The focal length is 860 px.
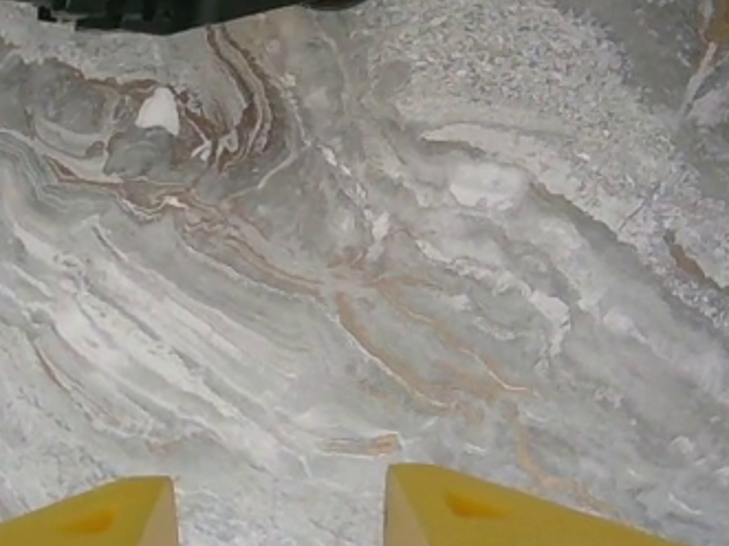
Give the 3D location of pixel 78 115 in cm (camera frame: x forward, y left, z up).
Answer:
(34.4, 11.9, 6.5)

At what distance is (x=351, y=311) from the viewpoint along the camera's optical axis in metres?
0.293

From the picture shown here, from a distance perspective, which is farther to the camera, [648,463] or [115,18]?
[648,463]

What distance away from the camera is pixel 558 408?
266 mm

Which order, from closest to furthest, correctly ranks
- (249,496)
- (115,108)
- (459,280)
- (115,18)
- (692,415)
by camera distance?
(115,18), (692,415), (459,280), (249,496), (115,108)

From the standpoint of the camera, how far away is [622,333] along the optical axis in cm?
26.1

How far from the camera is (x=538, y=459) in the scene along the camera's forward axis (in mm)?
267

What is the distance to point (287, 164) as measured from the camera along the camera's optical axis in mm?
306

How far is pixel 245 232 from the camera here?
31.0cm

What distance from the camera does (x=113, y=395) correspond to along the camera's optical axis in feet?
1.073

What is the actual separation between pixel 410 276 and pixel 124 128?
13.5 cm

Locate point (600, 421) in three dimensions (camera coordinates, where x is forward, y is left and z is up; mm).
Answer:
(261, -67, -42)

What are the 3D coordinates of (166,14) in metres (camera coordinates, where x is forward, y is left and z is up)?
(0.234, 0.056, 0.073)

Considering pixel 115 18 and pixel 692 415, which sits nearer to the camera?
pixel 115 18

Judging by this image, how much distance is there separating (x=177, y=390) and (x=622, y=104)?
0.181 metres

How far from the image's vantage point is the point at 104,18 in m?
0.226

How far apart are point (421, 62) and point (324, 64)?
3.6cm

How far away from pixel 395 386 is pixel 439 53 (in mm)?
111

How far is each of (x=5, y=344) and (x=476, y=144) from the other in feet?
0.692

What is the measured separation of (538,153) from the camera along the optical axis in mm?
273

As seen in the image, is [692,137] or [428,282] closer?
[692,137]

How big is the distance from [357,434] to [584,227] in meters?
0.098

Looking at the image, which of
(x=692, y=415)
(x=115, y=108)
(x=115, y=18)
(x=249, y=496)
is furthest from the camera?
(x=115, y=108)
